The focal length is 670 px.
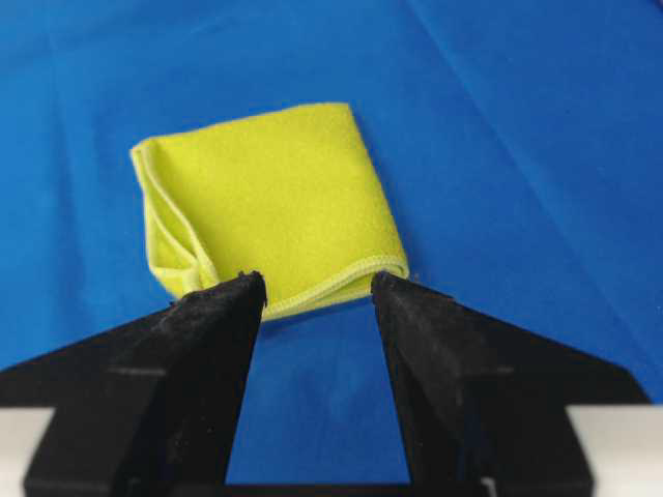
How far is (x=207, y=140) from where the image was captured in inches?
17.06

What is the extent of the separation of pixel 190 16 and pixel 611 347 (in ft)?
1.376

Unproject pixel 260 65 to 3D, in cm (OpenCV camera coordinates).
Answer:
(-5.0, -14.5, 50.8)

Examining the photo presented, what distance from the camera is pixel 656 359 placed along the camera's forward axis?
33.3 cm

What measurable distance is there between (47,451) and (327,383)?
27.6 cm

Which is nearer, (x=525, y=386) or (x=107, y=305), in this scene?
(x=525, y=386)

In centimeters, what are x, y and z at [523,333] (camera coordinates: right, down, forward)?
(3.0, 1.2, 10.4)

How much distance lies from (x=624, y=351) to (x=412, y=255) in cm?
12.2

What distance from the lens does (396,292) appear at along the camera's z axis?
0.131 metres

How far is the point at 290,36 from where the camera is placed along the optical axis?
52.6 cm

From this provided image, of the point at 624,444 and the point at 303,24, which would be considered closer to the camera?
the point at 624,444

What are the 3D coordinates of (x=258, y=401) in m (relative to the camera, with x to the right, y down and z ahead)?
(-0.035, 0.073, 0.346)

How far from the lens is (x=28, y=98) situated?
1.701 feet

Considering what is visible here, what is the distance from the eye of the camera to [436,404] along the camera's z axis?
3.94 inches

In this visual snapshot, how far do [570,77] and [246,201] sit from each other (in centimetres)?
24.0

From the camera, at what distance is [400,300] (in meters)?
0.125

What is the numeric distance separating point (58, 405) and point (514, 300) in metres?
0.314

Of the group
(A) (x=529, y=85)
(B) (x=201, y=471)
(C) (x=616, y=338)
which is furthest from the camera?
(A) (x=529, y=85)

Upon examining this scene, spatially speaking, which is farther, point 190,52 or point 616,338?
point 190,52

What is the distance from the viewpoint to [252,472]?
324 millimetres

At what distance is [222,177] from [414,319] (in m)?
0.322

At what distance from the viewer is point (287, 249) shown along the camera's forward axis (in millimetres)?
385

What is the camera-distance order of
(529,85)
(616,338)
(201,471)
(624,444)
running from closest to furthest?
1. (624,444)
2. (201,471)
3. (616,338)
4. (529,85)
